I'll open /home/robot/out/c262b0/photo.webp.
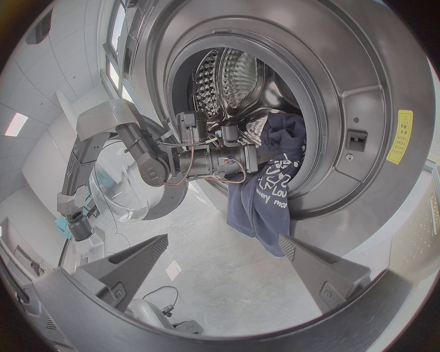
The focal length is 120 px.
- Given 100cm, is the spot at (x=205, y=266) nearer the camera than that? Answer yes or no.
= Yes.
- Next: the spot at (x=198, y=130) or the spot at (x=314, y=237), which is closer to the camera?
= spot at (x=198, y=130)
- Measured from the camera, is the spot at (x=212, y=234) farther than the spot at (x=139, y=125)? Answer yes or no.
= Yes.
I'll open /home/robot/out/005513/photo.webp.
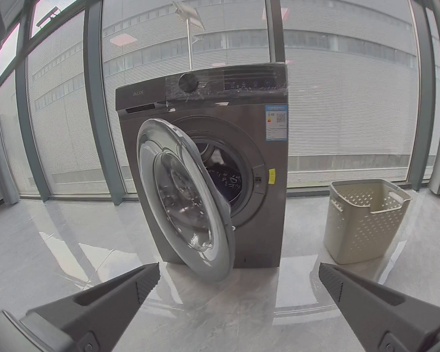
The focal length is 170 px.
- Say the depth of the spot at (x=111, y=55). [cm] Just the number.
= 113.6
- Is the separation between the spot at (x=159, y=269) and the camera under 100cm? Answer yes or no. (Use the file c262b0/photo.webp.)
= Yes.
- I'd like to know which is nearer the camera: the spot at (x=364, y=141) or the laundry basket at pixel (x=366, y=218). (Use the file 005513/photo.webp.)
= laundry basket at pixel (x=366, y=218)
